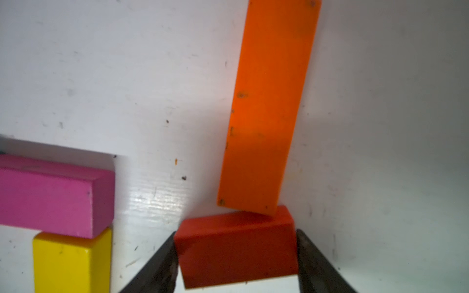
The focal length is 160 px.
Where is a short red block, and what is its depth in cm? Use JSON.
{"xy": [236, 248], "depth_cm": 7.7}
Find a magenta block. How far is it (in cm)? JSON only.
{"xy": [50, 198], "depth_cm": 7.5}
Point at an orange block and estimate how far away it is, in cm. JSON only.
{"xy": [269, 109], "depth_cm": 7.2}
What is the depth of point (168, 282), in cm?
8.0
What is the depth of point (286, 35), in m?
0.067
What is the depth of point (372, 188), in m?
0.093
